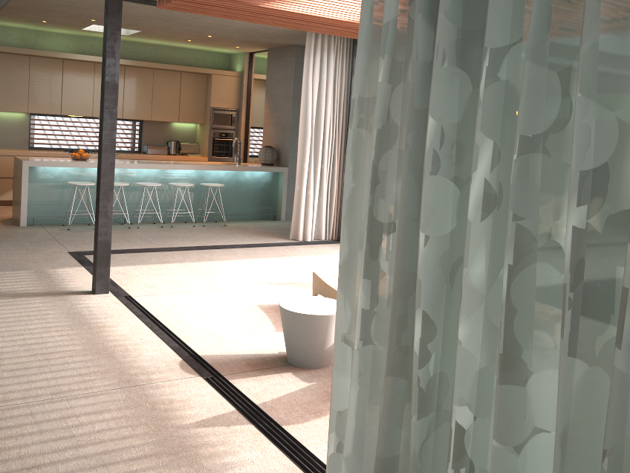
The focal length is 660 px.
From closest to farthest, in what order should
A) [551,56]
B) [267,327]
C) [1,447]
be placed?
[551,56], [1,447], [267,327]

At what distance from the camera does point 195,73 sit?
12.2 metres

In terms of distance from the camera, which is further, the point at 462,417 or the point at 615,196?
the point at 462,417

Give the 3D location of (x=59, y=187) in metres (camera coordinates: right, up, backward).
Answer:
(-3.61, 0.70, -9.27)

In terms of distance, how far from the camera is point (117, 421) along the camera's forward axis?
11.6 ft

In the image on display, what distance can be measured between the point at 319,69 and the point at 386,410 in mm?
7433

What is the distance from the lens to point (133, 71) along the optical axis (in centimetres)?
1155

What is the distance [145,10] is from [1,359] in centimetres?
531

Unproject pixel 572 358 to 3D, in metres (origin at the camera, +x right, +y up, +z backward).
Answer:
(0.57, -0.27, -1.49)

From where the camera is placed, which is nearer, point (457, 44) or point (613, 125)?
point (613, 125)

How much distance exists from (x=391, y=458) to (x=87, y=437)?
73.9 inches

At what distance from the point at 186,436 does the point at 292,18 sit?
16.2 feet

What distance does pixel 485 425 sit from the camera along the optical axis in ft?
5.98

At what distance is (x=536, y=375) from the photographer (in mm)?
1691

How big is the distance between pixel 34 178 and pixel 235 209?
122 inches

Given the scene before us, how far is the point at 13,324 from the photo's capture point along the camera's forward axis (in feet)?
16.2

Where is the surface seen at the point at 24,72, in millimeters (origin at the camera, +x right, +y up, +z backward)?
(-4798, 2701, -10637)

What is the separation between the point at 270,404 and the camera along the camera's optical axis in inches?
154

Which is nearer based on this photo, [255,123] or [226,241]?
[226,241]

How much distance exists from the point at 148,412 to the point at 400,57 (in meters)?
2.50

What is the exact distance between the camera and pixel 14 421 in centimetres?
347

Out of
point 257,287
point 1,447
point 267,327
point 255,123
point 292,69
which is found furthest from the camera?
point 255,123

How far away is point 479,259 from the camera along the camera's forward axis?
1.74 metres
